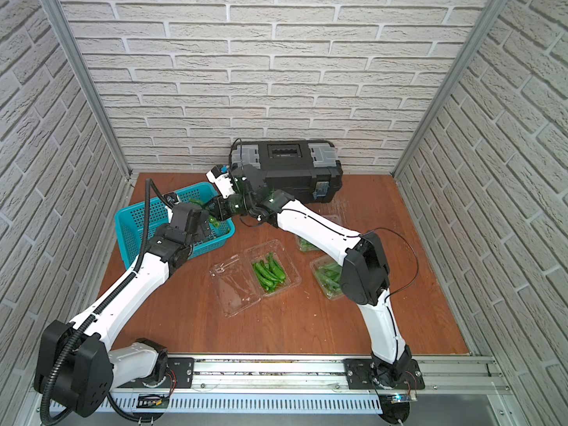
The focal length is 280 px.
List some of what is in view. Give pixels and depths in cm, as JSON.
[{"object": "clear clamshell container with peppers", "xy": [245, 277], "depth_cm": 96.0}, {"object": "black grey toolbox", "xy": [312, 169], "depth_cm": 100.9}]
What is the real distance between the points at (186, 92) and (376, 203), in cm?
83.9
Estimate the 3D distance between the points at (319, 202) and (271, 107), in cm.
40.6
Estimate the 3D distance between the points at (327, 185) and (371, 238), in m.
0.49
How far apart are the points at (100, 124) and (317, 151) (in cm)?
81.1
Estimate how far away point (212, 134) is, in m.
1.13
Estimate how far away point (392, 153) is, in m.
1.20
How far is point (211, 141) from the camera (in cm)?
115.6
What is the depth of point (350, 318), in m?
0.86
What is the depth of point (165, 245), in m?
0.59
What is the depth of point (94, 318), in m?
0.44
